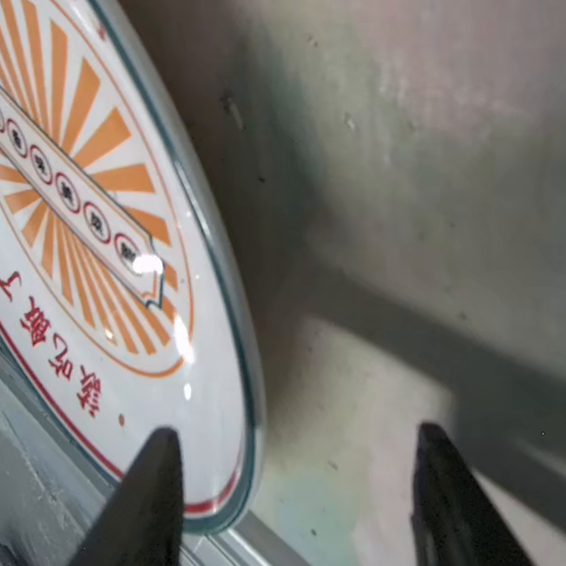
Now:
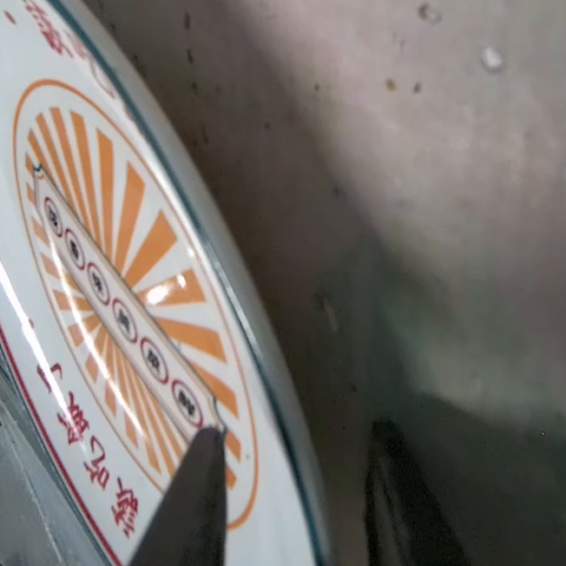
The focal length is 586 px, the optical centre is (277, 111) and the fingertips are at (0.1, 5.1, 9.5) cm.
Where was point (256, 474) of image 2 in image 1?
[191, 301]
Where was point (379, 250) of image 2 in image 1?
[264, 27]
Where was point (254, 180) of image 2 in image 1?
[160, 0]
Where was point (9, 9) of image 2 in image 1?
out of view
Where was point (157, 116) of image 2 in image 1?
out of view
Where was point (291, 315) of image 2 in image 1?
[204, 127]
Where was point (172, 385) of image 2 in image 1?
[114, 241]
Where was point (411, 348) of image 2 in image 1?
[298, 115]
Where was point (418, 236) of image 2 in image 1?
out of view
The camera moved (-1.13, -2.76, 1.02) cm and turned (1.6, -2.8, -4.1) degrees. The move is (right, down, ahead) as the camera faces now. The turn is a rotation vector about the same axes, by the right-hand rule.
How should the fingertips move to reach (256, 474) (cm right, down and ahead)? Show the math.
Match in image 1: (191, 301)
Lens distortion: small
Corrected for the turn = (191, 301) rotated by (-1.6, 2.8, 4.1) degrees = (205, 312)
Parallax in y = 312 - 474 = -162 px
Pixels from centre = 312 - 111 = 201 px
Depth = (focal length * move down - pixels from centre * move ahead) / parallax = (586 * (-2.76) - 201 * 1.02) / (-162) = (-1617.36 - 205.02) / (-162) = -1822.38 / (-162) = 11.2 cm
Right of the camera ≈ -0.4 cm
Down from the camera ≈ 6.5 cm
Offset = (right, down, depth) - fingertips = (-0.4, 6.5, 11.2) - (0.1, 5.1, 9.5) = (-0.5, 1.4, 1.7) cm
Between the fingers? no
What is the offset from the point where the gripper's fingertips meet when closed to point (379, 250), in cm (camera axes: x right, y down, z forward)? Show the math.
Match in image 1: (264, 27)
Lens distortion: small
Corrected for the turn = (264, 27) rotated by (-1.6, 2.8, 4.1) degrees = (298, 44)
Parallax in y = 44 - 250 = -206 px
Pixels from centre = 44 - 111 = -67 px
Depth = (focal length * move down - pixels from centre * move ahead) / parallax = (586 * (-2.76) - (-67) * 1.02) / (-206) = (-1617.36 - (-68.34)) / (-206) = -1549.02 / (-206) = 7.5 cm
Right of the camera = (x - centre x) * depth / focal length = (379 - 277) * 7.5 / 586 = 1.3 cm
Down from the camera = (y - centre y) * depth / focal length = (250 - 111) * 7.5 / 586 = 1.8 cm
Offset = (right, down, depth) - fingertips = (1.3, 1.8, 7.5) - (0.1, 5.1, 9.5) = (1.2, -3.3, -2.0) cm
Between the fingers? no
